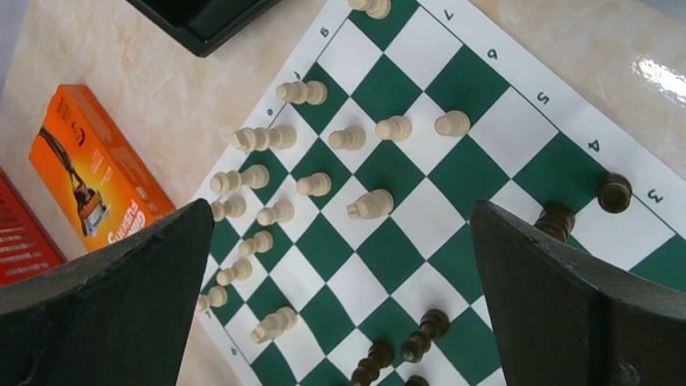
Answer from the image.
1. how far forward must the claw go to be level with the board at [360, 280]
~2.1 inches.
